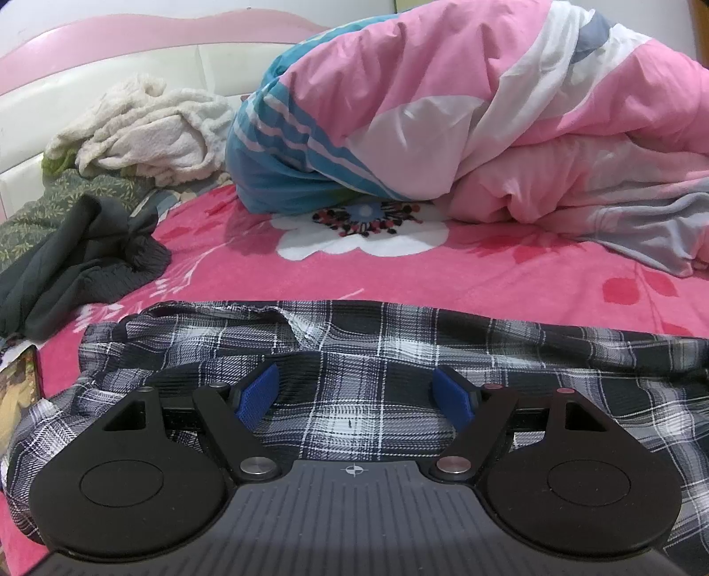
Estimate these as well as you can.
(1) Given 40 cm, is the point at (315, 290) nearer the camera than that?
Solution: yes
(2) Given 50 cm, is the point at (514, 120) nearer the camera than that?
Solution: yes
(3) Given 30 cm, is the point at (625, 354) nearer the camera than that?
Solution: yes
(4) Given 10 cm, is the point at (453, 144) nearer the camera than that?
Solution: no
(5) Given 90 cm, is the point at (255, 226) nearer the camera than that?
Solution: yes
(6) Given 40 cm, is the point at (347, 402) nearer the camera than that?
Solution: yes
